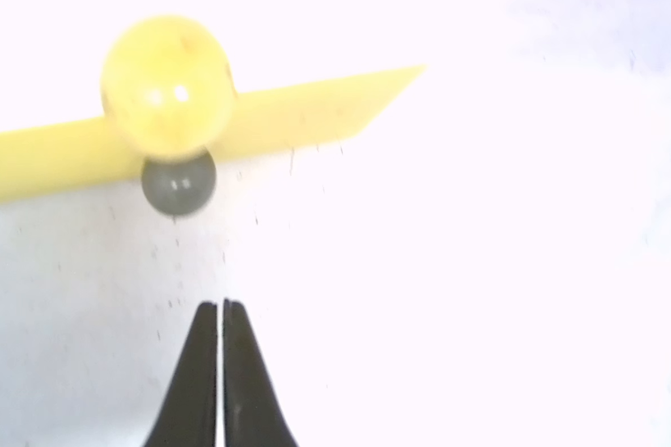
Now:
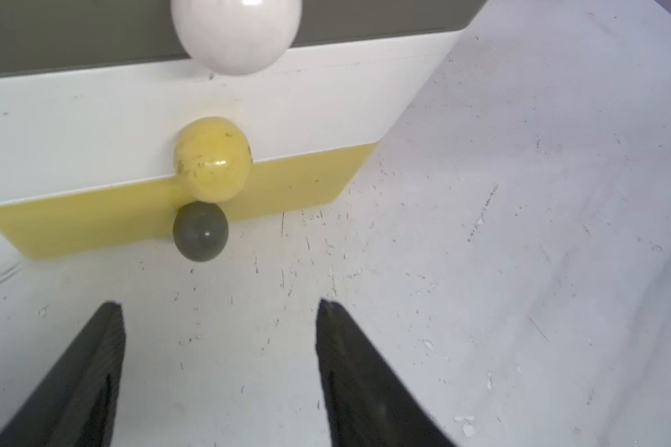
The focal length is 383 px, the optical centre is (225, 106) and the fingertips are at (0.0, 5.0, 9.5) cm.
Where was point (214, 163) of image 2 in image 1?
[163, 97]
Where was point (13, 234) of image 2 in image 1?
out of view
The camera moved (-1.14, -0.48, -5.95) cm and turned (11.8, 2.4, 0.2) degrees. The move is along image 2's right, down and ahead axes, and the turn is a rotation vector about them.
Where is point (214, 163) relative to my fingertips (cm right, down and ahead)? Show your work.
Same point in image 1: (163, 97)
Lens distortion: small
With the camera's turn undone = (163, 97) rotated by (-11.8, -2.4, -0.2) degrees = (145, 177)
Shift in x = 145 - 214 = -69 px
Pixels from centre = 145 - 225 = -80 px
Depth = (focal length × move right - pixels from centre × move ahead) / shift = (383 × (-1.14) - (-80) × (-5.95)) / (-69) = (-436.62 - 476) / (-69) = -912.62 / (-69) = 13.2 cm
Right of the camera ≈ -0.4 cm
Down from the camera ≈ 1.8 cm
From the fingertips = (right, down, depth) - fingertips = (-0.4, 1.8, 13.2) - (0.0, 5.0, 9.5) = (-0.4, -3.2, 3.7) cm
Between the fingers? no
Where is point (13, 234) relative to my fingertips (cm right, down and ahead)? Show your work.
Same point in image 1: out of view, so can't triangulate
Estimated depth ≈ 17.7 cm
Right of the camera ≈ -9.8 cm
Down from the camera ≈ 5.5 cm
From the fingertips = (right, down, depth) - fingertips = (-9.8, 5.5, 17.7) - (0.0, 5.0, 9.5) = (-9.8, 0.5, 8.2) cm
Between the fingers? no
